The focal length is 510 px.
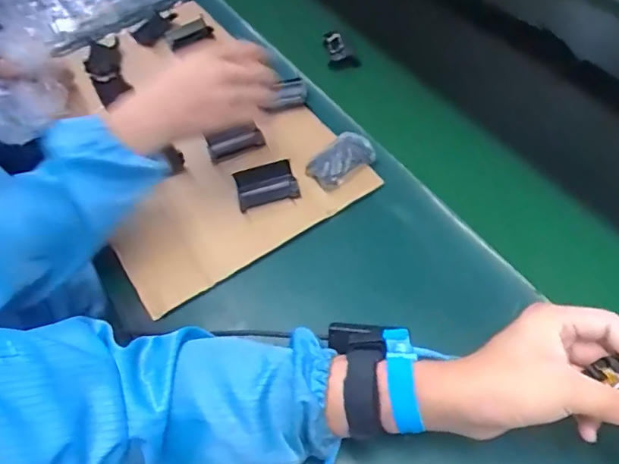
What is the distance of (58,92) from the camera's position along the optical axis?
0.694 meters

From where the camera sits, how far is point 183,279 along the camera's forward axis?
53.0cm

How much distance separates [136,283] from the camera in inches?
20.87

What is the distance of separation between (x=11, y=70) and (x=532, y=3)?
2.806ft

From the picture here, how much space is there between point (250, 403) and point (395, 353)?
11.7 centimetres

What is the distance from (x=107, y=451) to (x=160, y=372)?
69 millimetres

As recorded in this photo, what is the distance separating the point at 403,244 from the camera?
1.822ft

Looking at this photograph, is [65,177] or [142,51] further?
[142,51]

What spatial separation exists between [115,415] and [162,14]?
702 millimetres

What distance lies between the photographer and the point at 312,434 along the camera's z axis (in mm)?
376

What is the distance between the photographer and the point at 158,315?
0.519 meters

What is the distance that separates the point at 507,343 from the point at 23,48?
0.667 m

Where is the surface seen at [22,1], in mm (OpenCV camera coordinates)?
(-507, -407, 895)

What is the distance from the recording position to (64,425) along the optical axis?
311 mm

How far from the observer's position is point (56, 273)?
20.33 inches

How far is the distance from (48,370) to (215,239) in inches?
9.93

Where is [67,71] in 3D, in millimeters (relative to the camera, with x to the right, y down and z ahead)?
(-341, -226, 715)

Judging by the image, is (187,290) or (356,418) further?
(187,290)

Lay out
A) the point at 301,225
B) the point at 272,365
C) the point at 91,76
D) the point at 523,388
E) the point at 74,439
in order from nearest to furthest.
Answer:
the point at 74,439
the point at 523,388
the point at 272,365
the point at 301,225
the point at 91,76

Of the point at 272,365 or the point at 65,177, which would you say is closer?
the point at 272,365

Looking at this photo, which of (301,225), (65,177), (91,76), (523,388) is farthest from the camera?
(91,76)

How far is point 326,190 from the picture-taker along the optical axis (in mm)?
582

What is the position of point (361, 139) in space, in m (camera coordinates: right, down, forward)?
(0.062, -0.110, 0.600)
